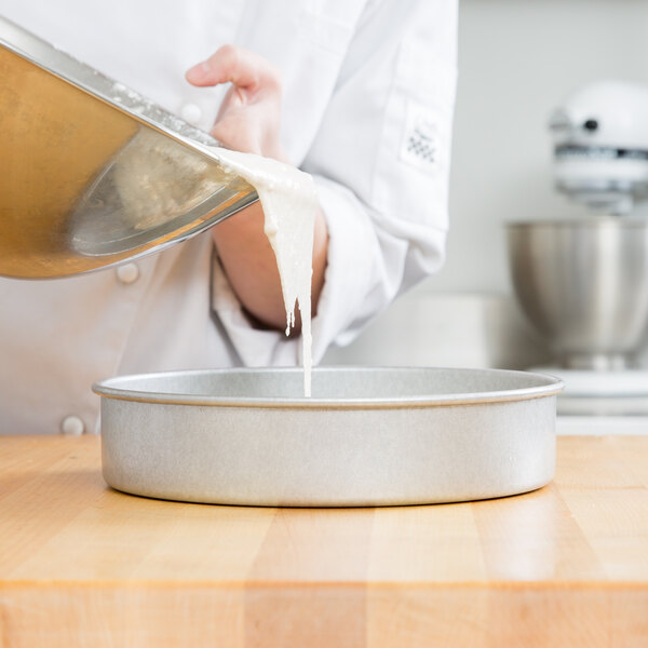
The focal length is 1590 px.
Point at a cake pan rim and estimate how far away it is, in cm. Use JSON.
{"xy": [319, 402], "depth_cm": 76.1}
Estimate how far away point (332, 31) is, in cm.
114.6
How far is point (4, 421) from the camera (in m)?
1.133
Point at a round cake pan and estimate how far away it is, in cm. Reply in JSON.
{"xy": [331, 436], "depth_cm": 76.7}
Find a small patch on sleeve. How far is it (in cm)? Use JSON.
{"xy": [420, 138], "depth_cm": 118.4}
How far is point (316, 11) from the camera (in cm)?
113.8
